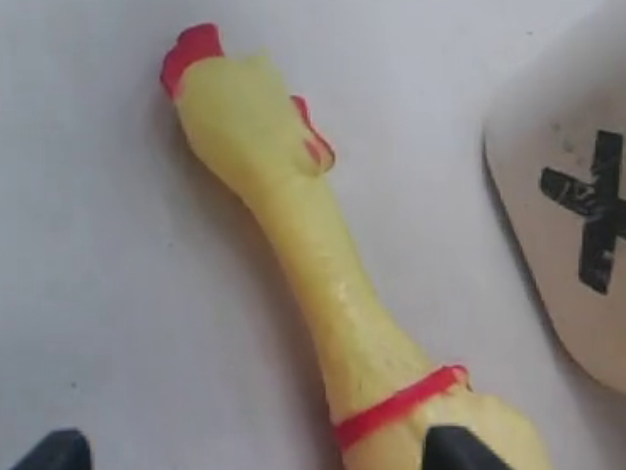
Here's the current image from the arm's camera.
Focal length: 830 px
deeper object, the chicken at (321, 257) vs pixel (355, 224):
pixel (355, 224)
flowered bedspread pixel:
no flowered bedspread in view
